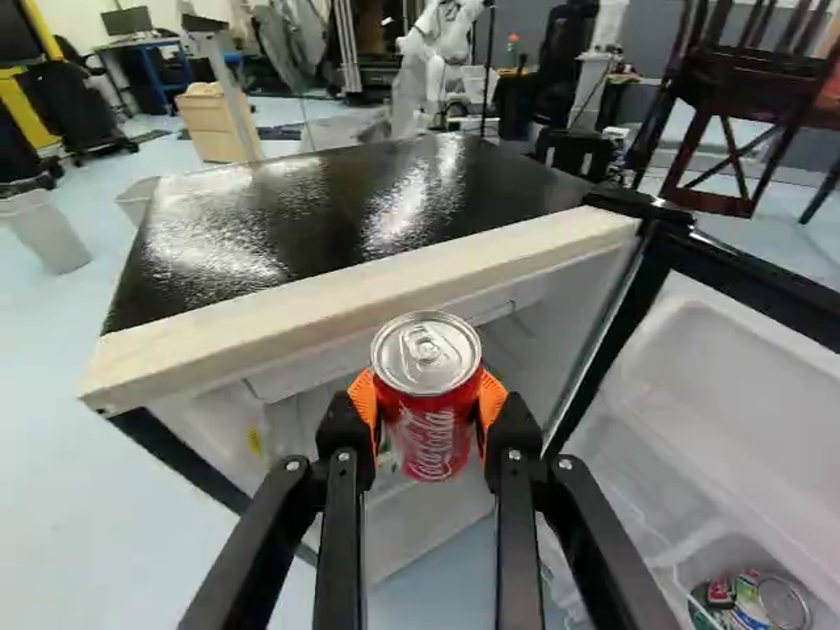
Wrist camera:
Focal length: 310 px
In real life, the red soda can is about 11 centimetres long.
Going straight from the red soda can located at column 427, row 351 to the pale wooden strip located at column 211, row 344 covers 14 centimetres.
The physical width of the red soda can comes out to 5 centimetres.
The picture puts the pale wooden strip located at column 211, row 344 at a depth of 19 centimetres.
